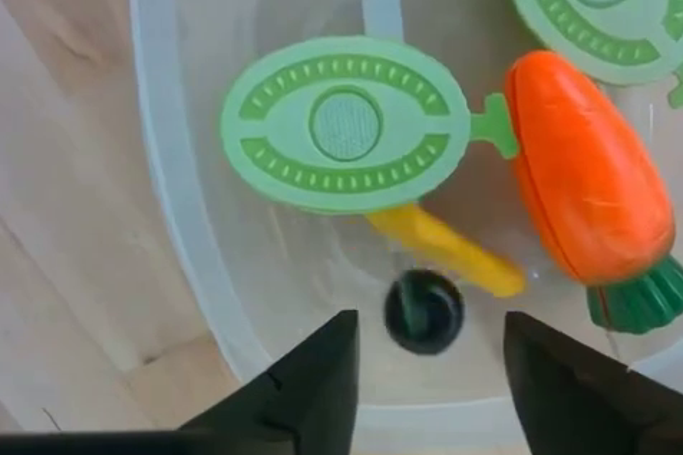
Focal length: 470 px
Question: does the tool need to go right to center on the small green lime-like fruit at (346, 121)
(yes/no)
Answer: no

Question: Figure out the three-component gripper-frame offset to the carrot at (591, 183). Reply in plain English.
Answer: Head 0.042m to the right, 0.028m up and 0.033m forward.

Question: How far ahead of your fingertips is the small green lime-like fruit at (346, 121), counting only the way the gripper faces? Reply in plain English.
Answer: About 0.040m, forward only.

Question: Looking through the wrist camera, do I go up or down to face the small green lime-like fruit at (346, 121) head-on? Reply in plain English.
Answer: Nudge it up.

